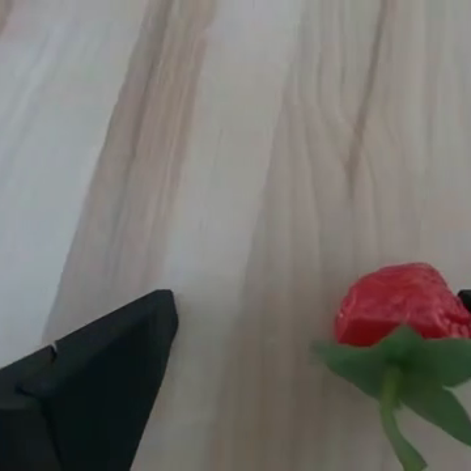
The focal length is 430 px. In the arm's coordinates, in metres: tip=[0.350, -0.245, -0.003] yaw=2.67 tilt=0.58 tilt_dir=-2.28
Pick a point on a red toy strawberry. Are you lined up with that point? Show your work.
Red toy strawberry: pixel (407, 353)
Where the gripper would land: (312, 313)
Gap right in the picture ≈ 0.013 m
Gap up in the picture ≈ -0.009 m
Picture right, in the arm's axes = (cos(yaw), sin(yaw)) = (cos(2.67), sin(2.67)) = (-0.891, 0.454)
Picture up, in the arm's axes = (-sin(yaw), cos(yaw)) = (-0.454, -0.891)
Move = gap right × picture right + gap up × picture up = 0.013 × (-0.891, 0.454) + (-0.009) × (-0.454, -0.891) = (-0.007, 0.014) m
Target = tip + move = (0.350, -0.245) + (-0.007, 0.014) = (0.343, -0.231) m
Length of the move = √((-0.007)² + 0.014²) = 0.016 m
Lined up (within 0.02 m)? 0.016 < 0.02, so yes
